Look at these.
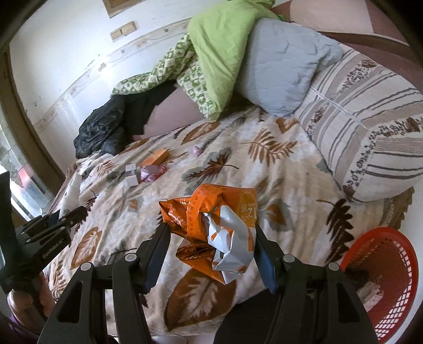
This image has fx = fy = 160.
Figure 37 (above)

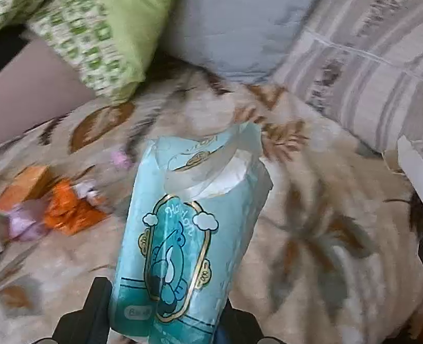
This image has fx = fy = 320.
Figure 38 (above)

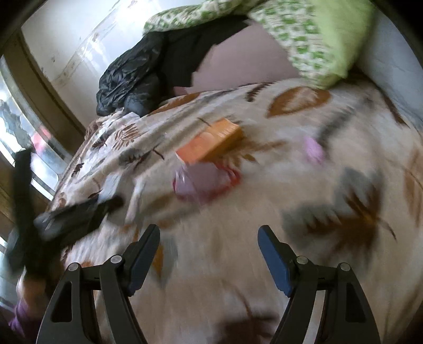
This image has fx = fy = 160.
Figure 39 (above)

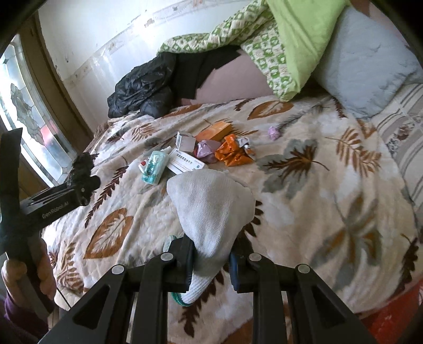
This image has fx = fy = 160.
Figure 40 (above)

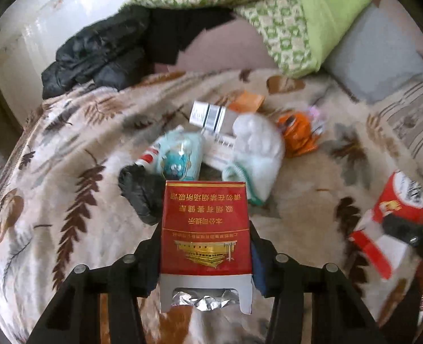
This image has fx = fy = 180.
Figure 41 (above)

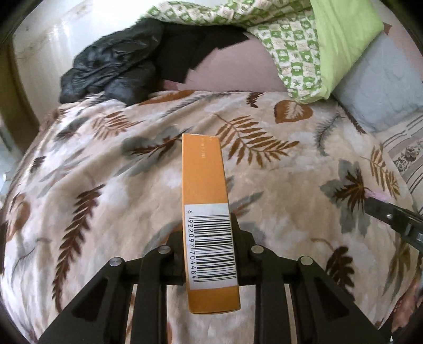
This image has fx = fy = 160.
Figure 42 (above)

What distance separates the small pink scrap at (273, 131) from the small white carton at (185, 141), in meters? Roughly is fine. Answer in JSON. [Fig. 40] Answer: {"estimate_m": 0.20}
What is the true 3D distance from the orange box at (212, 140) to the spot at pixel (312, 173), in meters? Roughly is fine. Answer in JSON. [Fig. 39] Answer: {"estimate_m": 0.14}
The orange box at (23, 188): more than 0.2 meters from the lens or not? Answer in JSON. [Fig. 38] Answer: {"estimate": true}
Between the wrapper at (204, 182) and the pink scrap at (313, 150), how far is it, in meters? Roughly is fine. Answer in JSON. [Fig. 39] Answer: {"estimate_m": 0.14}
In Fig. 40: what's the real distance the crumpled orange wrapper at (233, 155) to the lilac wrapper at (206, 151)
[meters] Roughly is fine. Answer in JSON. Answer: {"estimate_m": 0.06}
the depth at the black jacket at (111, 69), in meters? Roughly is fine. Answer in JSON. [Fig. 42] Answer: {"estimate_m": 0.33}
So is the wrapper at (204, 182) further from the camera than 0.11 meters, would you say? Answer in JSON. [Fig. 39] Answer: {"estimate": true}
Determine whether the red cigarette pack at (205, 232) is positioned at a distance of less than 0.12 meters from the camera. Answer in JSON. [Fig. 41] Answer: {"estimate": true}
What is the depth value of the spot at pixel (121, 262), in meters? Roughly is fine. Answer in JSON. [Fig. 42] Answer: {"estimate_m": 0.06}
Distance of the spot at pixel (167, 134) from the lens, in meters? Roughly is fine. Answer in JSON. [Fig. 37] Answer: {"estimate_m": 0.71}
